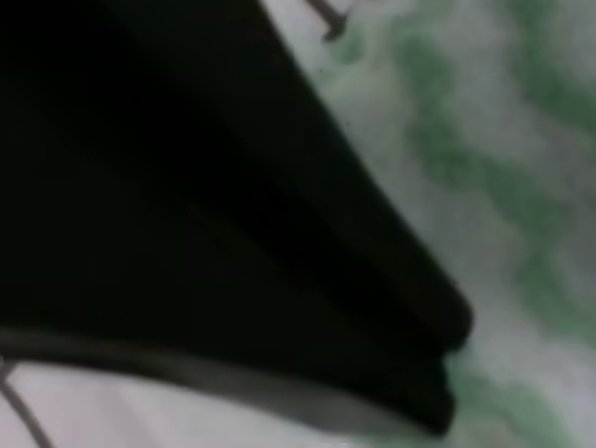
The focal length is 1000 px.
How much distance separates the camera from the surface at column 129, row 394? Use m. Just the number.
0.165
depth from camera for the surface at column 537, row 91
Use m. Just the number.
0.124
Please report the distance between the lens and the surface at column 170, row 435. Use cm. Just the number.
16.2
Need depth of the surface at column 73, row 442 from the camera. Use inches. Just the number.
6.6
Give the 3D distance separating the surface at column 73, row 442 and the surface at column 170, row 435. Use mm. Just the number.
18
